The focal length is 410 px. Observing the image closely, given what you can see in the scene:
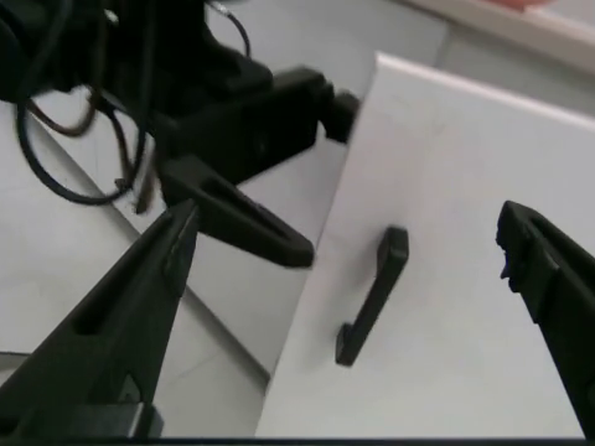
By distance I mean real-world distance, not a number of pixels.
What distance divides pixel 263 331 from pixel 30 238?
0.693 m

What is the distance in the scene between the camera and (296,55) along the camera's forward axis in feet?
1.606

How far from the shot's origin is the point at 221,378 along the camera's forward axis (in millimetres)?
844

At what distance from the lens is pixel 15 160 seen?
4.122 feet

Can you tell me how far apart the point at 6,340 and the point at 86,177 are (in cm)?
58.3

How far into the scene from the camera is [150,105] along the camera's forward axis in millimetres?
200

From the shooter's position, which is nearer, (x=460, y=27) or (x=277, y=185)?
(x=460, y=27)

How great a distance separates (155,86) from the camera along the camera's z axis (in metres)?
0.200

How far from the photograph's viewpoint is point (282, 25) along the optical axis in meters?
0.493

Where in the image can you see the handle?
(371, 297)

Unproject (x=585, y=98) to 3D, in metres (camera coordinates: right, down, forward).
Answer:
(0.220, -0.095, 0.294)

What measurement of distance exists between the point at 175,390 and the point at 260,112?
2.471 feet

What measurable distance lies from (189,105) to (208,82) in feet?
0.048

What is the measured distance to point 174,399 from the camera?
0.797 meters

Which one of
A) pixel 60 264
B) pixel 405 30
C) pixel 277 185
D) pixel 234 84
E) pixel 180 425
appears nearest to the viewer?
pixel 234 84

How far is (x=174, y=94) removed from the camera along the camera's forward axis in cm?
20.0

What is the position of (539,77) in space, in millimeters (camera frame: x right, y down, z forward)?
(194, -117, 312)

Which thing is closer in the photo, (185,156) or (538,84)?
(185,156)
